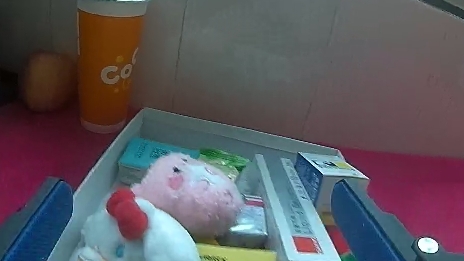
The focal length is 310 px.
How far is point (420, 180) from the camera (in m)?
0.372
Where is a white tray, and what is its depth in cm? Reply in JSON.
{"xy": [120, 143], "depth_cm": 30.4}
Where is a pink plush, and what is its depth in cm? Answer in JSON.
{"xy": [190, 193], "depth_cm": 18.9}
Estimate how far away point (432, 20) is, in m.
0.364
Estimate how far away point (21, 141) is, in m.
0.313
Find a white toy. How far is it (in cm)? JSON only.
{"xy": [130, 256], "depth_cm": 15.1}
